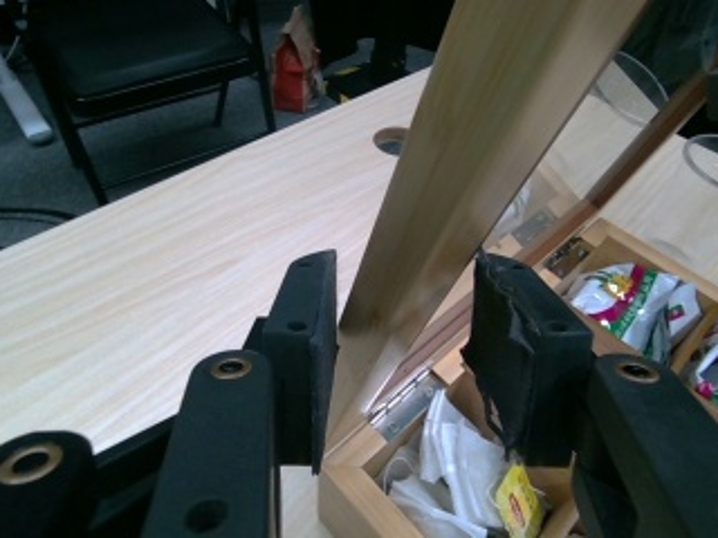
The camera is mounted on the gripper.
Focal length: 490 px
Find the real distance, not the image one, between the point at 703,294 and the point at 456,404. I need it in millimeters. 156
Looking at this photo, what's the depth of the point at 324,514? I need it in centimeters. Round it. 23
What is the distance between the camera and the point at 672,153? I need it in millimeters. 479
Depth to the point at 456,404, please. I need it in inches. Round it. 9
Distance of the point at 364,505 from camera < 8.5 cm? No.
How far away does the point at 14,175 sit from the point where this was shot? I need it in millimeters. 1342
